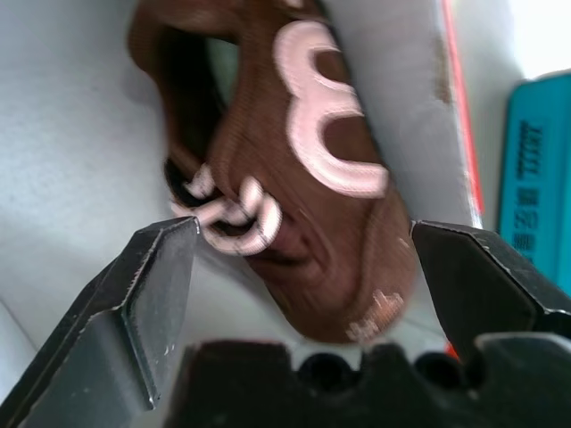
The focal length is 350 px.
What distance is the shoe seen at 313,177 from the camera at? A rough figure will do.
Around 5 inches.
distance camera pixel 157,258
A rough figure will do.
Around 3 inches.
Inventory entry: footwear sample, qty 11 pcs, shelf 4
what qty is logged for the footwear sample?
11 pcs
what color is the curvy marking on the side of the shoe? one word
Pink
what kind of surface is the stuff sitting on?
It's on a plain, smooth, light grey surface.
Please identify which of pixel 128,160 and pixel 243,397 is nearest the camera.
Pixel 243,397.
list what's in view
A brown shoe with pink trim and laces, a teal item with dark printing, a pale panel with a red edge, and dark gripper jaws.
